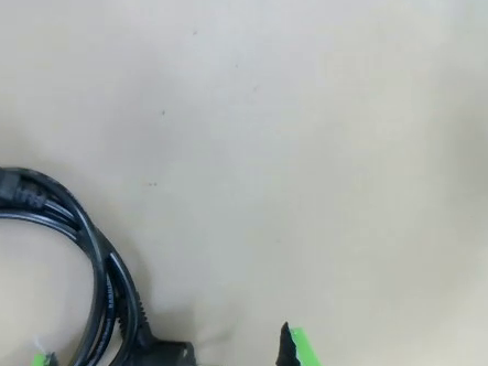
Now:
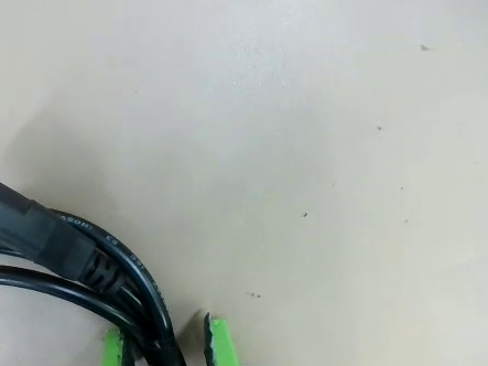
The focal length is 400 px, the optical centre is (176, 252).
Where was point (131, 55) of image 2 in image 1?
[17, 63]
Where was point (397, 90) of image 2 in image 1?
[198, 6]
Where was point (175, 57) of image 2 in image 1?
[41, 54]
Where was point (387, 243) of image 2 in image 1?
[241, 113]
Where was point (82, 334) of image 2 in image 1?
[42, 254]
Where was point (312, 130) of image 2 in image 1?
[142, 59]
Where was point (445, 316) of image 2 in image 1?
[341, 160]
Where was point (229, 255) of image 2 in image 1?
[118, 162]
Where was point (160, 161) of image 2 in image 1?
[52, 118]
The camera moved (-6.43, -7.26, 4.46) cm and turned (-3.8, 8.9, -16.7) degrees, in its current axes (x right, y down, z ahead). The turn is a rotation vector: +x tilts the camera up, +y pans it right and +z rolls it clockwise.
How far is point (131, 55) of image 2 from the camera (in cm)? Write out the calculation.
In image 1: (17, 63)
Lens distortion: too large to triangulate
Estimated depth ≈ 12.5 cm
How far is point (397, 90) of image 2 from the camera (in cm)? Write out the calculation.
In image 1: (198, 6)
Lens distortion: too large to triangulate
Estimated depth ≈ 13.2 cm
